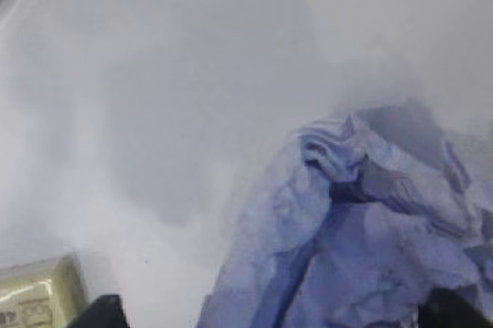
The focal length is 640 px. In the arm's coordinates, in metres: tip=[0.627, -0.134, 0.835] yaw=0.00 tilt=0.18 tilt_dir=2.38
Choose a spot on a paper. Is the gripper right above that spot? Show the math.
Paper: at (353, 227)
Spot straight below the gripper: (270, 311)
Offset right in the image ≈ 0.015 m
Offset up in the image ≈ 0.015 m
Image right, in the arm's axes = (cos(yaw), sin(yaw)) = (cos(0.00), sin(0.00)) = (1.000, 0.000)
Image up, in the arm's axes = (-sin(yaw), cos(yaw)) = (0.000, 1.000)
Move = offset right * image right + offset up * image up = 0.015 * (1.000, 0.000) + 0.015 * (0.000, 1.000) = (0.015, 0.015) m
Goal = tip + move = (0.627, -0.134) + (0.015, 0.015) = (0.642, -0.119) m
Distance to move = sqrt(0.015^2 + 0.015^2) = 0.021 m
Lined up (within 0.02 m)? 0.021 >= 0.02, so no
